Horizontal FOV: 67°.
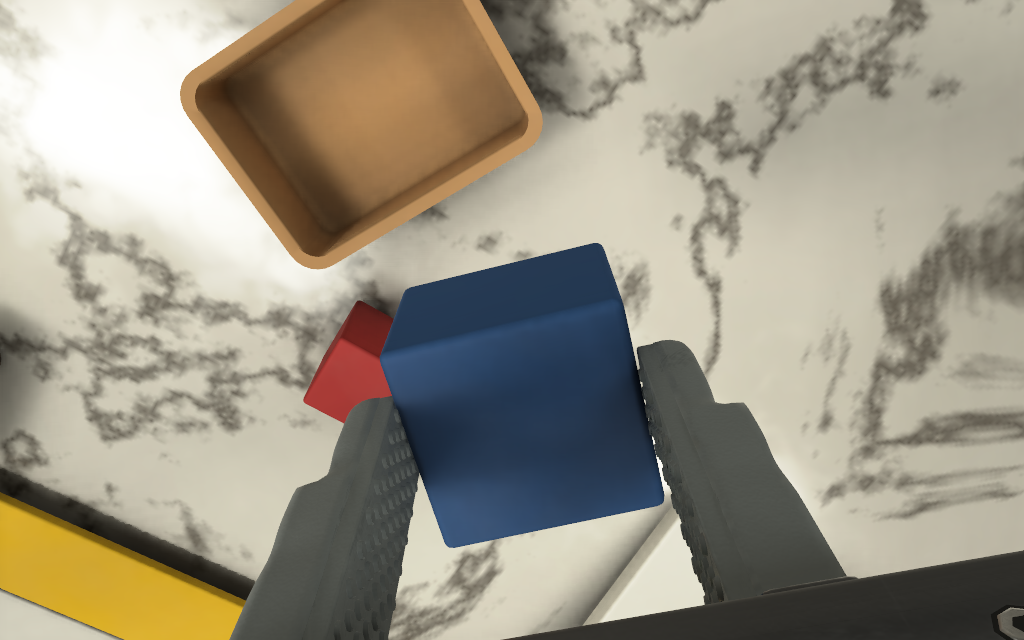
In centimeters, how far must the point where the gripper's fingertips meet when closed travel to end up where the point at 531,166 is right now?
22.7

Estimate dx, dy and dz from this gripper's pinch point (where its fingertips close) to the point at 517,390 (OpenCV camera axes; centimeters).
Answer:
(-0.2, -0.5, -0.9)

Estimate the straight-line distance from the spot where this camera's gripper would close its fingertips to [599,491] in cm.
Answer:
2.4

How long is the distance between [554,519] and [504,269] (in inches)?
2.29

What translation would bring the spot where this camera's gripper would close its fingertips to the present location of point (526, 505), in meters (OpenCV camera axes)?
(0.001, 0.021, 0.002)

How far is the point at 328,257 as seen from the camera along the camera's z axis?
33.9 cm

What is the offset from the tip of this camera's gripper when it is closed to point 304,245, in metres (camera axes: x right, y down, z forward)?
(-0.095, -0.053, 0.179)

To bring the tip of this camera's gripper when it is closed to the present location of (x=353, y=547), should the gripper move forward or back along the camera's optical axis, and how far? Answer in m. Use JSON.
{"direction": "back", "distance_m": 0.046}

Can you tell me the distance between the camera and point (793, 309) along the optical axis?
403mm

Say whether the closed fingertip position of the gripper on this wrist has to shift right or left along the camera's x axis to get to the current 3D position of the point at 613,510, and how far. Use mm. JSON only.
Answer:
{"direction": "right", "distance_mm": 19}

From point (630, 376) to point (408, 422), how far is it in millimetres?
46

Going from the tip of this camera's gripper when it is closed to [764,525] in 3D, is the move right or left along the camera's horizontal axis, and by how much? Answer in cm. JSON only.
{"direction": "right", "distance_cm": 3.0}

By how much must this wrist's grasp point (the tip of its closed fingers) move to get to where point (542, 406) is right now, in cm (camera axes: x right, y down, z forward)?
(0.4, -0.2, -0.7)

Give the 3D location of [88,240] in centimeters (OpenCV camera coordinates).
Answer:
(-21.0, -3.9, 38.0)

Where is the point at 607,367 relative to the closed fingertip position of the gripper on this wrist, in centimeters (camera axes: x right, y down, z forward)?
(1.6, -1.0, -1.1)

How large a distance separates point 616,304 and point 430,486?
0.184 ft

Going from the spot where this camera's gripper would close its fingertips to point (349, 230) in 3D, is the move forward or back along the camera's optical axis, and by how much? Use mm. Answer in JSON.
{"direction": "forward", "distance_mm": 194}

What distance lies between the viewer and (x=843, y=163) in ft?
1.22

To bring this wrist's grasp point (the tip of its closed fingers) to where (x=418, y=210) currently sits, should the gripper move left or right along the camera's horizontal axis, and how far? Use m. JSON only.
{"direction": "left", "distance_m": 0.043}

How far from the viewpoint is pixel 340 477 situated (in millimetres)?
134
